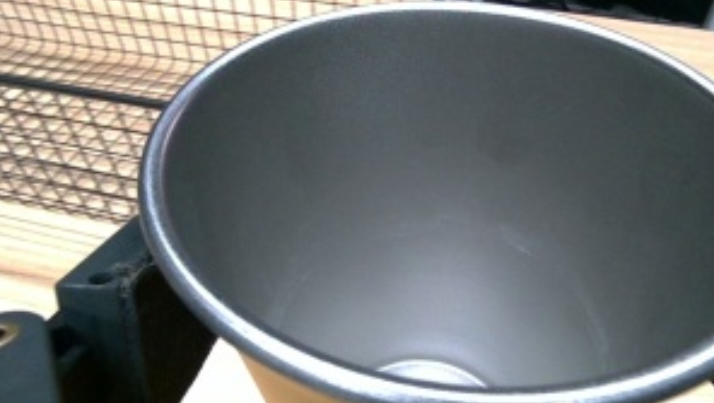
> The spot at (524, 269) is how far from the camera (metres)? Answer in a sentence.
Measured from the camera, the spot at (524, 269) is 0.118 m away.
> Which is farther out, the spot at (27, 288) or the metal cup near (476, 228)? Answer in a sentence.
Of the spot at (27, 288) and the metal cup near (476, 228), the one sitting further away is the spot at (27, 288).
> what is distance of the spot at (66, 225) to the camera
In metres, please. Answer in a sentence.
The camera sees the spot at (66, 225) at a depth of 0.259 m.
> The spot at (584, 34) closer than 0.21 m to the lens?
yes
